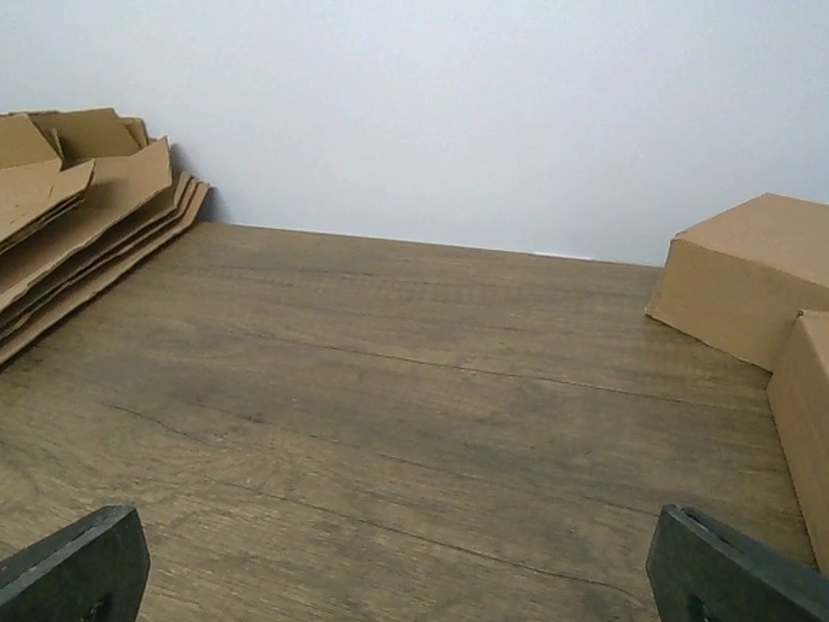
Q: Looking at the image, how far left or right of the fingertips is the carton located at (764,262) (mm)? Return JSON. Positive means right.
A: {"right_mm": 197}
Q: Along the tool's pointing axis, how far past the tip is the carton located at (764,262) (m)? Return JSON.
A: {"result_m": 0.215}
